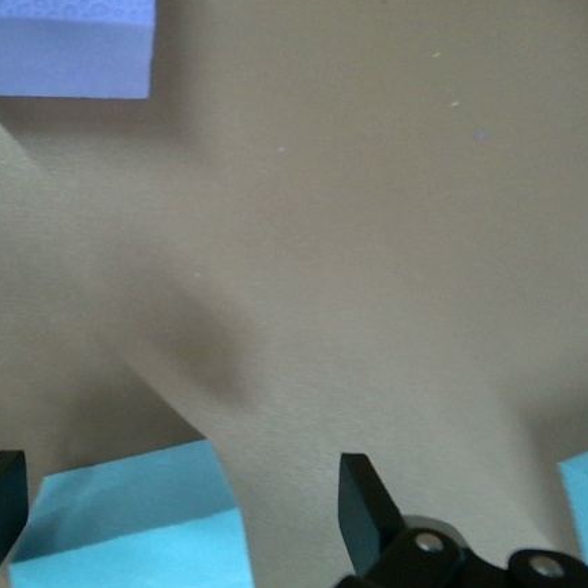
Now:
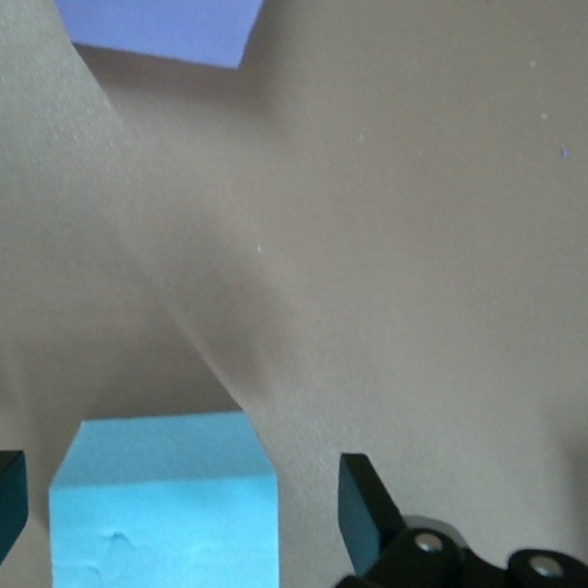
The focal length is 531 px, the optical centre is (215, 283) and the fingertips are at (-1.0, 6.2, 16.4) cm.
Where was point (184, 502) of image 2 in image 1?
[152, 550]
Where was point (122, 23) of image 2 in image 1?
[18, 72]
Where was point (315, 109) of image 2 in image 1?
[232, 128]
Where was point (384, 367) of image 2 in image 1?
[339, 371]
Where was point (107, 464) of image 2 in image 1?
[69, 523]
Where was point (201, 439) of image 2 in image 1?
[165, 479]
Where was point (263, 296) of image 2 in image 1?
[209, 321]
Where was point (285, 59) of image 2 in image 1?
[194, 82]
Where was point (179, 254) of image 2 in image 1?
[117, 292]
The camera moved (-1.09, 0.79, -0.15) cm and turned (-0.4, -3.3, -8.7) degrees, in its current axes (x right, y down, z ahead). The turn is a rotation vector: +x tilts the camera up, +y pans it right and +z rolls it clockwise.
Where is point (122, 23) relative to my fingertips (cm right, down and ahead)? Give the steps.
Same point in image 1: (18, 72)
Lens distortion: small
Corrected for the turn = (18, 72) rotated by (0.4, 3.3, 8.7) degrees = (85, 47)
Parallax in x = 85 − 122 = -37 px
Pixels from centre = 85 − 215 = -130 px
Depth = (focal length × move right − pixels from centre × move ahead) / parallax = (531 × (-1.09) − (-130) × (-0.15)) / (-37) = (-578.79 − 19.5) / (-37) = -598.29 / (-37) = 16.2 cm
Right of the camera = (x − centre x) × depth / focal length = (122 − 215) × 16.2 / 531 = -2.8 cm
Down from the camera = (y − centre y) × depth / focal length = (23 − 283) × 16.2 / 531 = -7.9 cm
Offset = (right, down, depth) − fingertips = (-2.8, -7.9, 16.2) − (-1.0, 6.2, 16.4) = (-1.8, -14.1, -0.2) cm
Between the fingers? no
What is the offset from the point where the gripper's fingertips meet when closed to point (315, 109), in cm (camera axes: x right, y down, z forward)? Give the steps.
Same point in image 1: (232, 128)
Lens distortion: small
Corrected for the turn = (232, 128) rotated by (0.4, 3.3, 8.7) degrees = (286, 130)
Parallax in x = 286 − 315 = -29 px
Pixels from centre = 286 − 215 = 71 px
Depth = (focal length × move right − pixels from centre × move ahead) / parallax = (531 × (-1.09) − 71 × (-0.15)) / (-29) = (-578.79 − (-10.65)) / (-29) = -568.14 / (-29) = 19.6 cm
Right of the camera = (x − centre x) × depth / focal length = (315 − 215) × 19.6 / 531 = 3.7 cm
Down from the camera = (y − centre y) × depth / focal length = (109 − 283) × 19.6 / 531 = -6.4 cm
Offset = (right, down, depth) − fingertips = (3.7, -6.4, 19.6) − (-1.0, 6.2, 16.4) = (4.7, -12.6, 3.2) cm
Between the fingers? no
